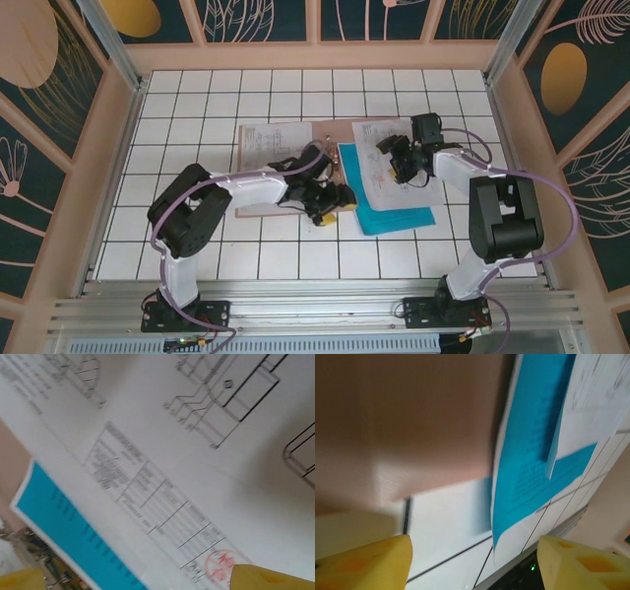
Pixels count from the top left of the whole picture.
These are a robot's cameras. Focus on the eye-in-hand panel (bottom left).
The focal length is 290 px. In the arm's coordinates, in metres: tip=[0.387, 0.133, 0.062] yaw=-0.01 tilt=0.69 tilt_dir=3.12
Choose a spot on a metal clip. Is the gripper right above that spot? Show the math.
Metal clip: at (72, 589)
Where the gripper would land: (202, 517)
Offset right in the picture ≈ -0.098 m
Offset up in the picture ≈ -0.104 m
Picture right, in the arm's axes = (cos(yaw), sin(yaw)) = (cos(-0.01), sin(-0.01)) = (1.000, -0.010)
Picture up, in the arm's axes = (-sin(yaw), cos(yaw)) = (0.010, 1.000)
Move = offset right · picture right + offset up · picture up = -0.098 · (1.000, -0.010) + (-0.104) · (0.010, 1.000) = (-0.099, -0.103) m
New position = tip + move = (0.387, 0.133) + (-0.099, -0.103) = (0.288, 0.030) m
Length of the move = √((-0.099)² + (-0.103)²) = 0.143 m
Lined up (within 0.02 m)? 0.143 ≥ 0.02, so no
